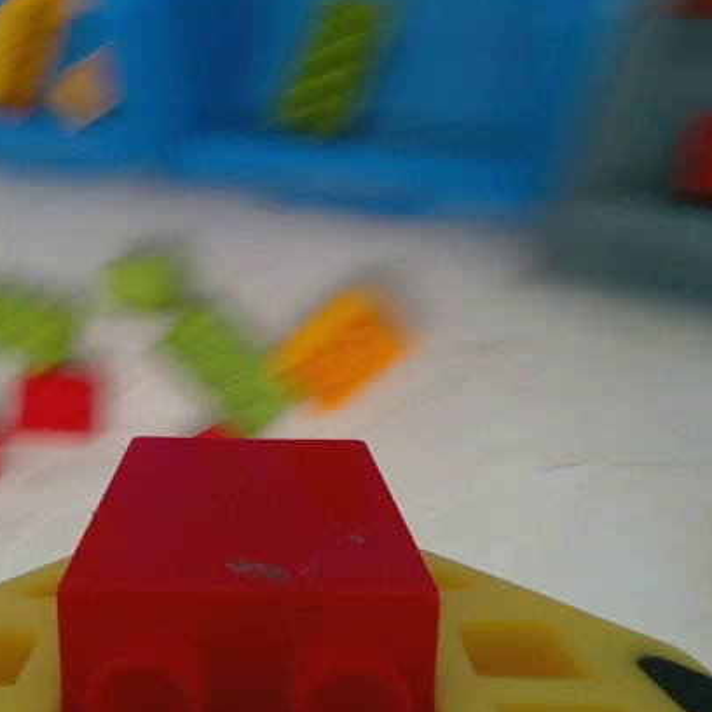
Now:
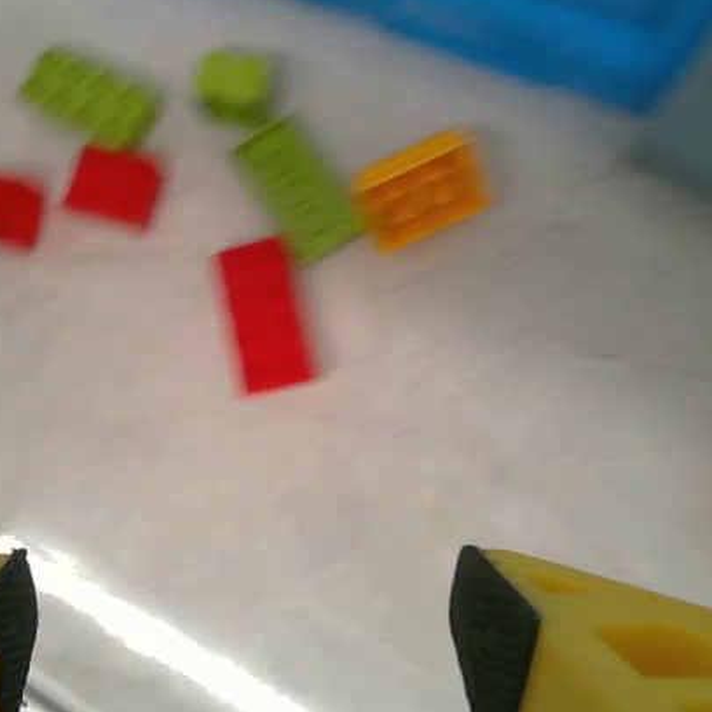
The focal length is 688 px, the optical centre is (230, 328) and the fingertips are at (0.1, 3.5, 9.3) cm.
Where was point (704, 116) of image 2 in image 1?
[583, 236]
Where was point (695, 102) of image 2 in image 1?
[571, 225]
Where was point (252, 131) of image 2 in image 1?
[173, 321]
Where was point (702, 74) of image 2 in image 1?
[575, 194]
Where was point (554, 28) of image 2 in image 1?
[422, 177]
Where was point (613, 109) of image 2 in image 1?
[502, 228]
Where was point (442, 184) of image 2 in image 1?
[363, 336]
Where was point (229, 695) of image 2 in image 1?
out of view
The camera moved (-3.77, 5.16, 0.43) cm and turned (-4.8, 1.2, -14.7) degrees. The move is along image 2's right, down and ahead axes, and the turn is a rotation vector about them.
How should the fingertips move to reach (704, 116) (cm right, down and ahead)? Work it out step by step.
Same point in image 1: (583, 236)
Lens distortion: small
Without the rotation = (583, 236) rotated by (4.8, -1.2, 14.7) degrees = (587, 270)
Disparity in y = 270 - 116 = 154 px
Pixels from centre = 270 - 328 = -58 px
Depth = (focal length * move down - pixels from centre * move ahead) / disparity = (688 * 5.16 - (-58) * 0.43) / 154 = (3550.08 - (-24.94)) / 154 = 3575.02 / 154 = 23.2 cm
Right of the camera ≈ 16.2 cm
Down from the camera ≈ -7.3 cm
From the fingertips = (right, down, depth) - fingertips = (16.2, -7.3, 23.2) - (0.1, 3.5, 9.3) = (16.1, -10.8, 13.9) cm
Between the fingers? no
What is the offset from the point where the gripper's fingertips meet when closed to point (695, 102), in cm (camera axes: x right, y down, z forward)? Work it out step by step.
Same point in image 1: (571, 225)
Lens distortion: small
Without the rotation = (571, 225) rotated by (4.8, -1.2, 14.7) degrees = (579, 256)
Disparity in y = 256 - 102 = 154 px
Pixels from centre = 256 - 328 = -72 px
Depth = (focal length * move down - pixels from centre * move ahead) / disparity = (688 * 5.16 - (-72) * 0.43) / 154 = (3550.08 - (-30.96)) / 154 = 3581.04 / 154 = 23.3 cm
Right of the camera ≈ 16.0 cm
Down from the camera ≈ -7.7 cm
From the fingertips = (right, down, depth) - fingertips = (16.0, -7.7, 23.3) - (0.1, 3.5, 9.3) = (15.9, -11.2, 14.0) cm
Between the fingers? no
